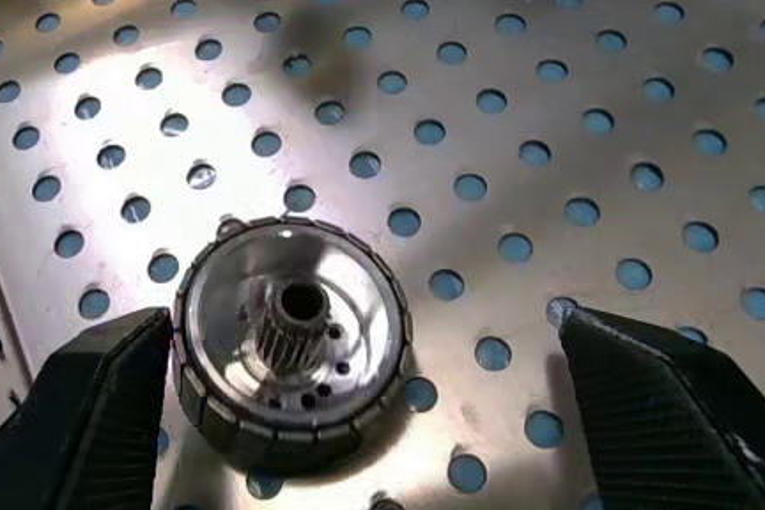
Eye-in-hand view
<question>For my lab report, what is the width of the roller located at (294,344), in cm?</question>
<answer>About 3.5 centimetres.</answer>
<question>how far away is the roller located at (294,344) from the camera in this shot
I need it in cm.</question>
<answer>About 9.9 centimetres.</answer>
